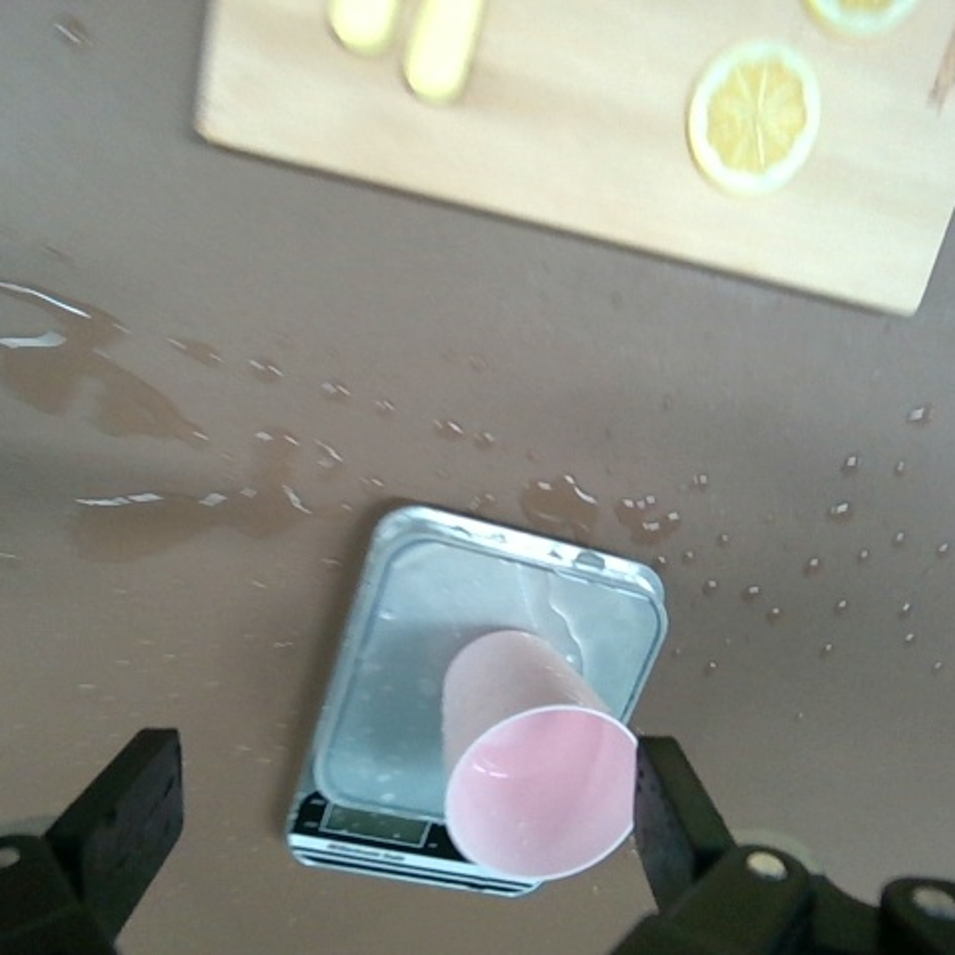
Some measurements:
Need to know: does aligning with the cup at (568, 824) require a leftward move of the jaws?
No
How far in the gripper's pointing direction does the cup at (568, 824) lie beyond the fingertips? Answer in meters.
Around 0.128 m forward.
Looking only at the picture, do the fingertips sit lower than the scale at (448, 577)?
Yes.
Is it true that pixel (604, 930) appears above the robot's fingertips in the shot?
No.
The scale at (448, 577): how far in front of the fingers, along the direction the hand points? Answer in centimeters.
Approx. 18.2 cm.
